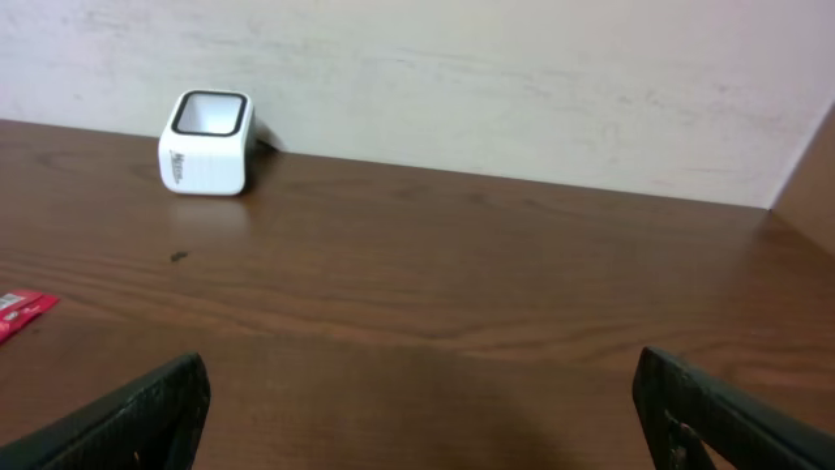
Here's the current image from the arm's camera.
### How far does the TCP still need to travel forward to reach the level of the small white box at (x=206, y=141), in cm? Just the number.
37.6

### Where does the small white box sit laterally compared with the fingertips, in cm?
22.4 to the left

